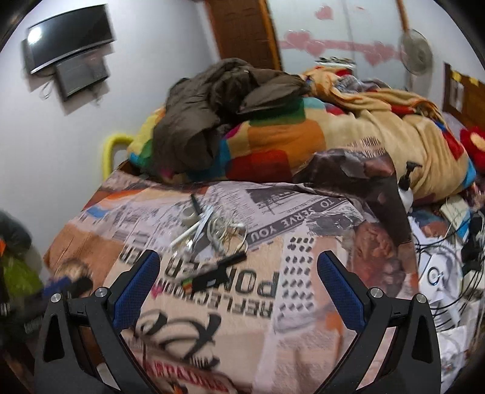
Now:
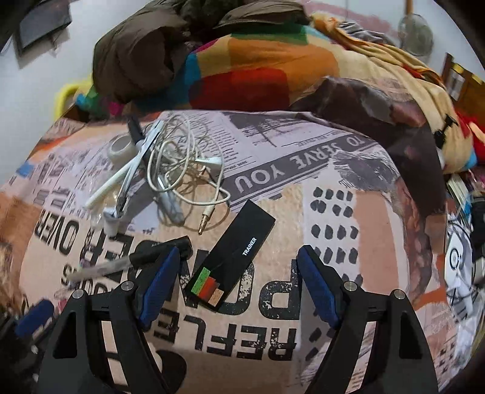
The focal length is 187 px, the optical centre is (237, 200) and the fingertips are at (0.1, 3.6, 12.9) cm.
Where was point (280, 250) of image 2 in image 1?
[269, 267]
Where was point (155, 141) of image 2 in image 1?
[211, 217]
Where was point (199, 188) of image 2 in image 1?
[233, 238]
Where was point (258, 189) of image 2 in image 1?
[262, 239]
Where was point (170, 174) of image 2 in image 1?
[219, 232]
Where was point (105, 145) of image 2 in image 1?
[172, 207]
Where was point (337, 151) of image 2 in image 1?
[311, 213]
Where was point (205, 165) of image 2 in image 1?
[236, 227]
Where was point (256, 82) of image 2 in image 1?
[267, 162]
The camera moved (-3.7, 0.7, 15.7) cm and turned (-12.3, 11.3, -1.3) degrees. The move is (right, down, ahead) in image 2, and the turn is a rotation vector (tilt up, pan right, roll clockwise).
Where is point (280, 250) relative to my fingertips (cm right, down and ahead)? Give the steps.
Match in image 1: (269, 267)
Lens distortion: small
Corrected for the turn = (269, 267) rotated by (12.3, -11.3, 1.3) degrees = (230, 224)
Parallax in x = 230 - 280 = -50 px
Pixels from centre = 230 - 237 = -7 px
Depth = (focal length × move right - pixels from centre × move ahead) / parallax = (187 × (-3.7) - (-7) × 15.7) / (-50) = (-691.9 - (-109.9)) / (-50) = -582 / (-50) = 11.6 cm
Right of the camera ≈ 2.8 cm
Down from the camera ≈ 3.3 cm
From the fingertips = (right, down, depth) - fingertips = (2.8, 3.3, 11.6) - (0.1, 3.6, 12.9) = (2.7, -0.3, -1.3) cm
If I closed now, would that point be between the fingertips? maybe
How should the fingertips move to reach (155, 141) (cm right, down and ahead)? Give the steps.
Match in image 1: (211, 217)
Lens distortion: too large to triangulate
Depth ≈ 13.5 cm
Right of the camera ≈ -6.5 cm
Down from the camera ≈ -4.7 cm
From the fingertips = (right, down, depth) - fingertips = (-6.5, -4.7, 13.5) - (0.1, 3.6, 12.9) = (-6.6, -8.3, 0.6) cm
If I closed now, would that point be between the fingertips? no
